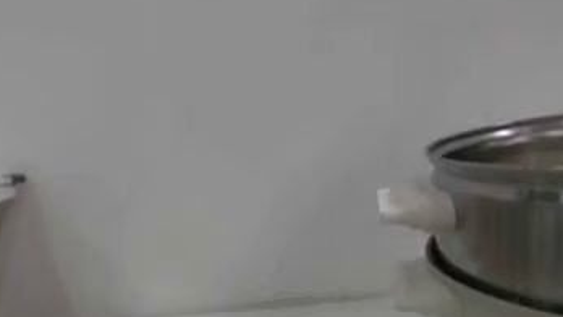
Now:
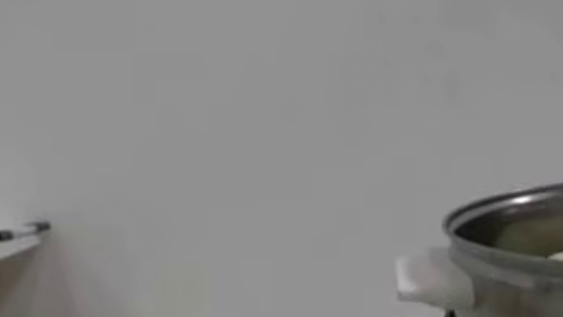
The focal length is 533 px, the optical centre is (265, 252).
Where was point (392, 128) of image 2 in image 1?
[373, 71]
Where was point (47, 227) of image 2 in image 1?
[23, 179]
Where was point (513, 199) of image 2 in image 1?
[495, 132]
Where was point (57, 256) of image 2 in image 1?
[34, 208]
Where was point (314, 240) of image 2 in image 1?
[296, 187]
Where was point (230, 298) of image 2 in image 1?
[212, 248]
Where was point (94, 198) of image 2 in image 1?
[70, 147]
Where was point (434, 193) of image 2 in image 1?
[415, 137]
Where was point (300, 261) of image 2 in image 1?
[281, 209]
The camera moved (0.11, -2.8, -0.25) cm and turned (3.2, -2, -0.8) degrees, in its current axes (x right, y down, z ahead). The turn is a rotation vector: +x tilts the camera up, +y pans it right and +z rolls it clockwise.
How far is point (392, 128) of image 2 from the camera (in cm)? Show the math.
In image 1: (373, 71)
Lens distortion: small
Corrected for the turn = (373, 71) rotated by (-3.2, 2, 0.8) degrees = (393, 104)
Parallax in y = 104 − 128 = -24 px
Pixels from centre = 104 − 252 = -148 px
Depth = (focal length × move down − pixels from centre × move ahead) ÷ parallax = (533 × (-2.8) − (-148) × (-0.25)) ÷ (-24) = (-1492.4 − 37) ÷ (-24) = -1529.4 ÷ (-24) = 63.7 cm
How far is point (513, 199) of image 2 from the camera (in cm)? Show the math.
In image 1: (495, 132)
Lens distortion: small
Corrected for the turn = (495, 132) rotated by (-3.2, 2, 0.8) degrees = (516, 165)
Parallax in y = 165 − 199 = -34 px
Pixels from centre = 165 − 252 = -87 px
Depth = (focal length × move down − pixels from centre × move ahead) ÷ parallax = (533 × (-2.8) − (-87) × (-0.25)) ÷ (-34) = (-1492.4 − 21.75) ÷ (-34) = -1514.15 ÷ (-34) = 44.5 cm
